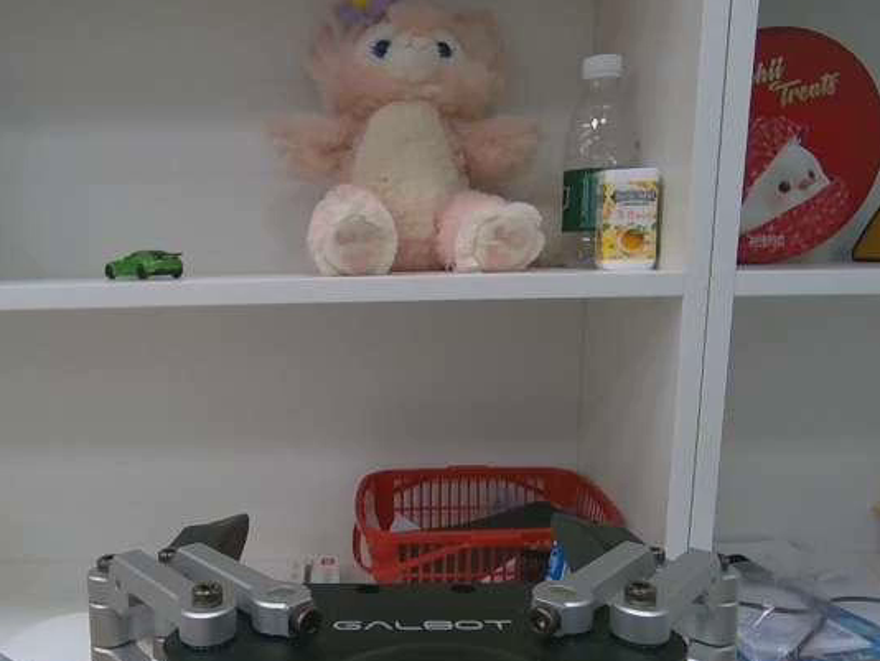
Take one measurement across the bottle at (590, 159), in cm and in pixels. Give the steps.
True size: about 5.7 cm
Edges: (566, 158), (635, 163)
Apparent size = sqrt((635 - 566)^2 + (163 - 158)^2) = 69 px
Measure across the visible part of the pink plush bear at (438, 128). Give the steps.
True size: about 23.1 cm
Edges: (278, 141), (532, 122)
Apparent size = sqrt((532 - 278)^2 + (141 - 122)^2) = 255 px
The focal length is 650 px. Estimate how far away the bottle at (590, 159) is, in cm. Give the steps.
Depth = focal length * true size / apparent size = 650 * 5.7 / 69 = 53.7 cm
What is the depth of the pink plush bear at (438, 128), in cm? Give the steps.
Depth = focal length * true size / apparent size = 650 * 23.1 / 255 = 58.9 cm
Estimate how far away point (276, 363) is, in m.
0.736
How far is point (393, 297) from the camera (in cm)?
48.2
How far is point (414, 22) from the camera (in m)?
0.574
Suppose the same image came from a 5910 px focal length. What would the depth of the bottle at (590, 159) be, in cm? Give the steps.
Depth = focal length * true size / apparent size = 5910 * 5.7 / 69 = 488.2 cm
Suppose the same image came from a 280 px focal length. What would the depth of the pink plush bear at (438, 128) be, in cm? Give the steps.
Depth = focal length * true size / apparent size = 280 * 23.1 / 255 = 25.4 cm
